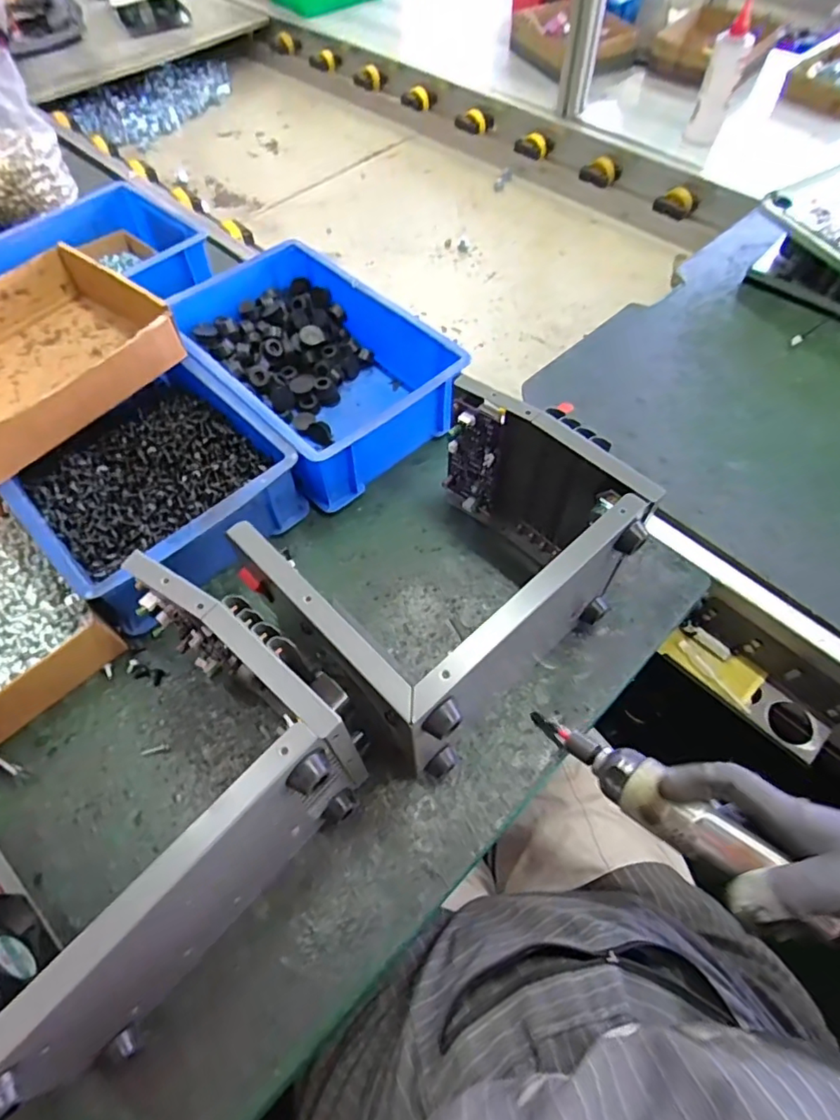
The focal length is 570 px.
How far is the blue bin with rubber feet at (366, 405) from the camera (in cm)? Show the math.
Endpoints: (252, 257), (412, 454)
Actual size ≈ 27.7 cm
Apparent size = √((412 - 252)² + (454 - 257)²) = 254 px
Depth = focal length · actual size / apparent size = 570 · 27.7 / 254 = 62.2 cm
